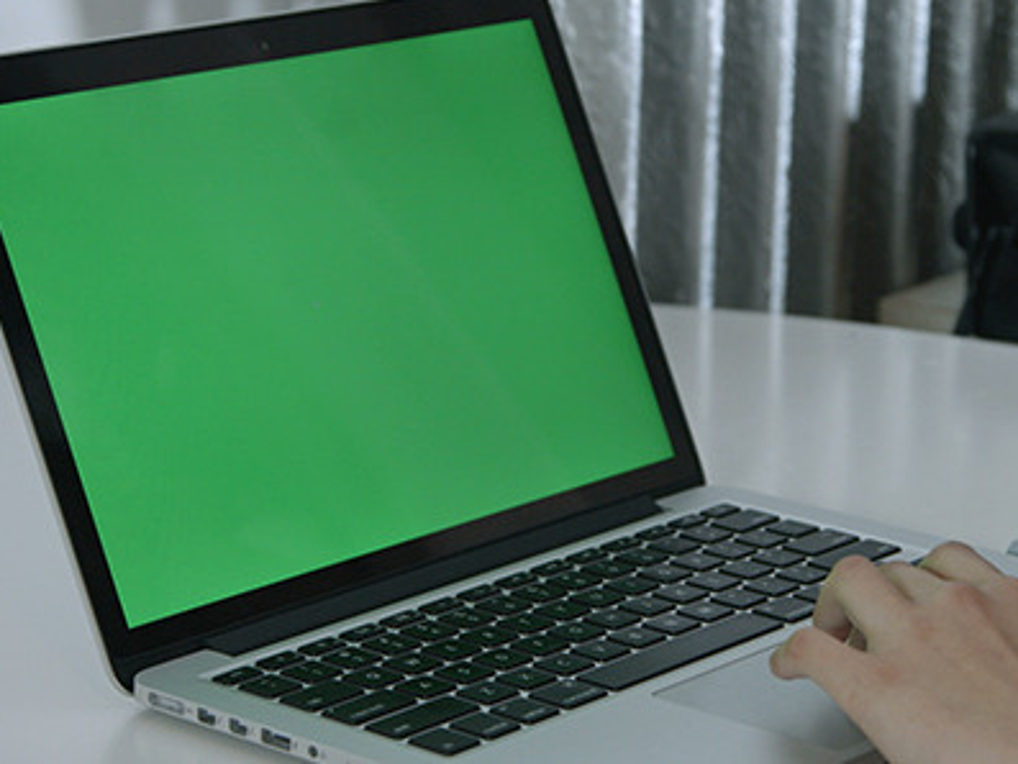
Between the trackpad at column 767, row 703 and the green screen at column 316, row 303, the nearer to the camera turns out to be the trackpad.
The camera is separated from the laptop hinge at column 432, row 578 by 104.4 cm.
